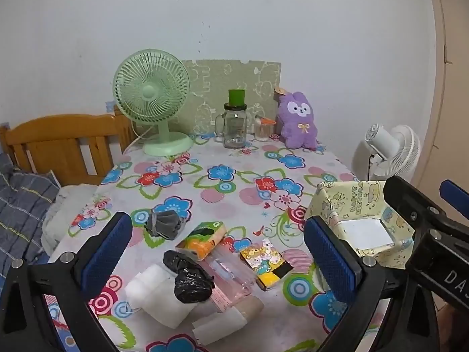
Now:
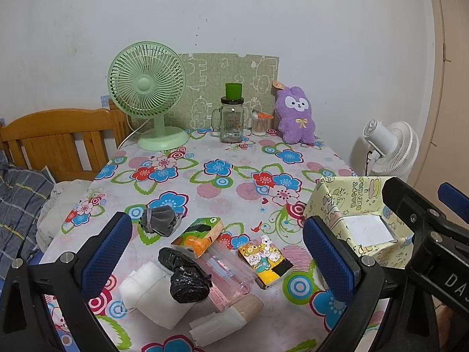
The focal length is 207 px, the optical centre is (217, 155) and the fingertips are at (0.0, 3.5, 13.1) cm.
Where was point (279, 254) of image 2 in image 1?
[279, 257]
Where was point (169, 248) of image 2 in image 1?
[173, 251]
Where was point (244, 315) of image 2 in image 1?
[245, 315]
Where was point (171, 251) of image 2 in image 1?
[176, 253]
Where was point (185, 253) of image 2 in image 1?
[189, 256]
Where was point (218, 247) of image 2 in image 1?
[220, 250]
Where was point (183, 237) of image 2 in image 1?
[187, 240]
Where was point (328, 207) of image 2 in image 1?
[327, 212]
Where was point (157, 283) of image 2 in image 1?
[161, 285]
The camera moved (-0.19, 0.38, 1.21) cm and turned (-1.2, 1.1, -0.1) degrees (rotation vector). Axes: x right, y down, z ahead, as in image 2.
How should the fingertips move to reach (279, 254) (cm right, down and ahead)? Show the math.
In image 1: (279, 257)
Lens distortion: too large to triangulate
Estimated depth ≈ 26.0 cm
Right of the camera ≈ 8.8 cm
Down from the camera ≈ 14.1 cm
Offset = (right, down, depth) - fingertips = (8.8, 14.1, 26.0) - (0.0, 3.5, 13.1) = (8.8, 10.6, 12.9) cm
Between the fingers? no
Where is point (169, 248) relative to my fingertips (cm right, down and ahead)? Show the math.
In image 1: (173, 251)
Lens distortion: too large to triangulate
Estimated depth ≈ 26.5 cm
Right of the camera ≈ -6.8 cm
Down from the camera ≈ 13.1 cm
Offset = (right, down, depth) - fingertips = (-6.8, 13.1, 26.5) - (0.0, 3.5, 13.1) = (-6.8, 9.6, 13.4) cm
Between the fingers? no
